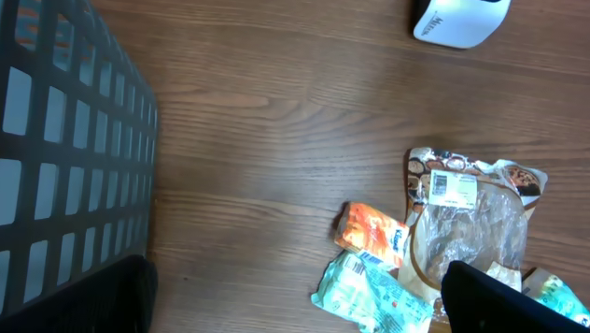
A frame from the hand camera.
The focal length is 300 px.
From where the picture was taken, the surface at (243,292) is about 349 mm away.
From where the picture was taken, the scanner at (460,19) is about 339 mm away.
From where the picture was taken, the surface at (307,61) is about 375 mm away.
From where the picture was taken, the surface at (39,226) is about 144 mm away.
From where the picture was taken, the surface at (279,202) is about 360 mm away.
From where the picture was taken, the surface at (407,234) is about 347 mm away.
